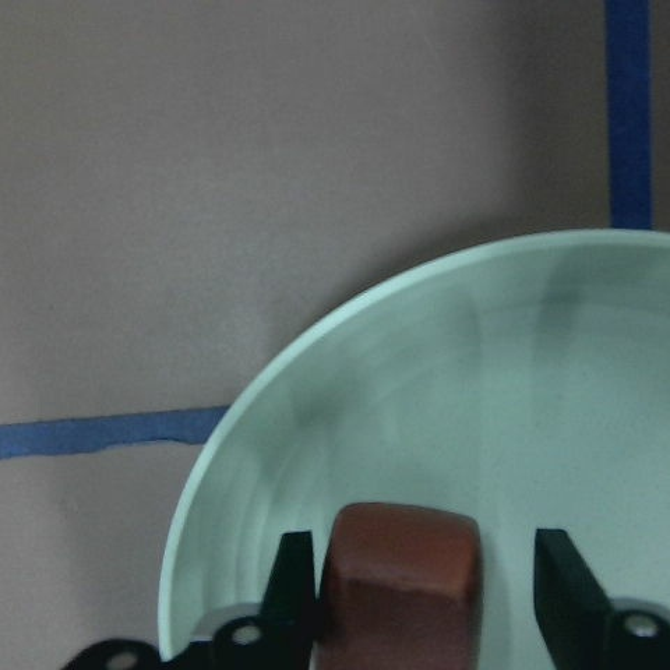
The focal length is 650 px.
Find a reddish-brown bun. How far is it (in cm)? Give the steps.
Position in the image: (404, 579)
Edges: (321, 585), (482, 591)
Size in pixels = √((482 - 321)² + (591 - 585)²) = 161 px
True size ≈ 3.3 cm
Depth = focal length × true size / size in pixels = 650 × 3.3 / 161 = 13.3 cm
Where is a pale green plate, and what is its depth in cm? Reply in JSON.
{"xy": [619, 365], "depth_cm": 15.8}
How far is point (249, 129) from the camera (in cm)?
15.6
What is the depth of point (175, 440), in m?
0.174
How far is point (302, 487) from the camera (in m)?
0.167
